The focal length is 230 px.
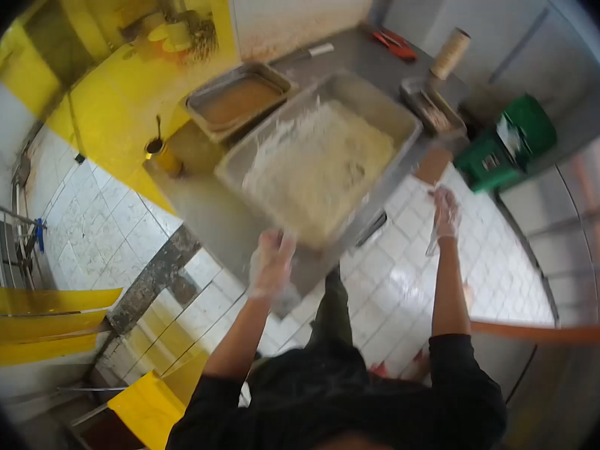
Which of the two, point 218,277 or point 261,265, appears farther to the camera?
point 218,277

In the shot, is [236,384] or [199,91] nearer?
[236,384]

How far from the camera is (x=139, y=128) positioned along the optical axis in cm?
51.2

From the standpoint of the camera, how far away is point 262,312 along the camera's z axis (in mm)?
394

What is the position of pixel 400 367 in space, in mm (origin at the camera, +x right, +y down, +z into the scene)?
(647, 929, 1180)

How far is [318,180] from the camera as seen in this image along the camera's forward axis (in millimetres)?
654

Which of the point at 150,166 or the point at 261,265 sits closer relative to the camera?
the point at 261,265

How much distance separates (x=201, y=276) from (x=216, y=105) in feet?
3.28

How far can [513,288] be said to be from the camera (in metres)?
1.32

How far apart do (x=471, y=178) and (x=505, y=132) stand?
1.873 ft

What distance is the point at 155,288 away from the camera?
1.22 metres

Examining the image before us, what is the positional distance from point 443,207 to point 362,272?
983 mm

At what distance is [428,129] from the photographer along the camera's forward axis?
695mm

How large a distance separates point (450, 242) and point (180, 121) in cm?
80.6

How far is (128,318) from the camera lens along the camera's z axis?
1.10 m

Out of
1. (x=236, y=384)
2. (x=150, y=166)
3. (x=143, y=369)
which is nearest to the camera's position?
(x=236, y=384)

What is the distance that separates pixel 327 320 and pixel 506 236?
184.4 centimetres

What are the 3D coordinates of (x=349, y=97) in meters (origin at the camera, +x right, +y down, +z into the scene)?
(0.174, -0.454, 0.719)

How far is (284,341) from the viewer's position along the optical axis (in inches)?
48.20

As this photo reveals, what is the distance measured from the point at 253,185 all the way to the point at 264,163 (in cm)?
7.0

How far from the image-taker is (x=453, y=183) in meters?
1.57

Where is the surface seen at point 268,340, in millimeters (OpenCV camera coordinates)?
(-191, 688, 1247)

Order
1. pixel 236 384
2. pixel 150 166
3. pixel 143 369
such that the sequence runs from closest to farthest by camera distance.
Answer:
pixel 236 384, pixel 150 166, pixel 143 369
